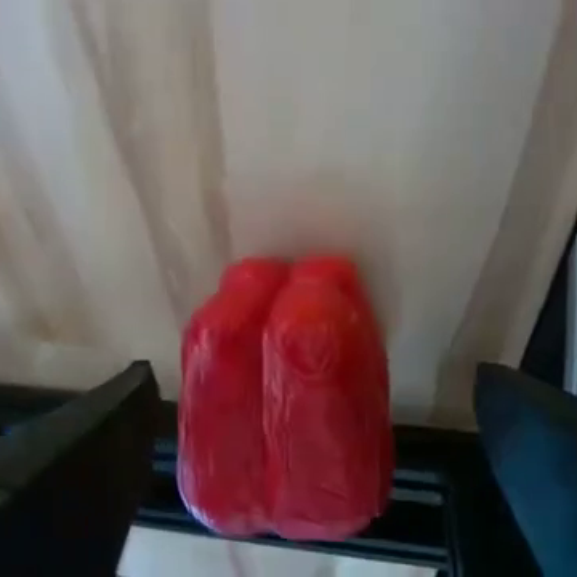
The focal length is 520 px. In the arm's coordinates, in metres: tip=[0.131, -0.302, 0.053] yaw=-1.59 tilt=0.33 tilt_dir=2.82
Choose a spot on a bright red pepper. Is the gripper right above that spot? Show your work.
Bright red pepper: pixel (284, 399)
Going straight down, the gripper lands at: (322, 340)
Gap right in the picture ≈ -0.008 m
Gap up in the picture ≈ -0.011 m
Picture right, in the arm's axes = (cos(yaw), sin(yaw)) = (cos(-1.59), sin(-1.59)) = (-0.019, -1.000)
Picture up, in the arm's axes = (-sin(yaw), cos(yaw)) = (1.000, -0.019)
Move = gap right × picture right + gap up × picture up = -0.008 × (-0.019, -1.000) + (-0.011) × (1.000, -0.019) = (-0.011, 0.008) m
Target = tip + move = (0.131, -0.302) + (-0.011, 0.008) = (0.120, -0.294) m
Length of the move = √((-0.011)² + 0.008²) = 0.014 m
Lined up (within 0.02 m)? 0.014 < 0.02, so yes
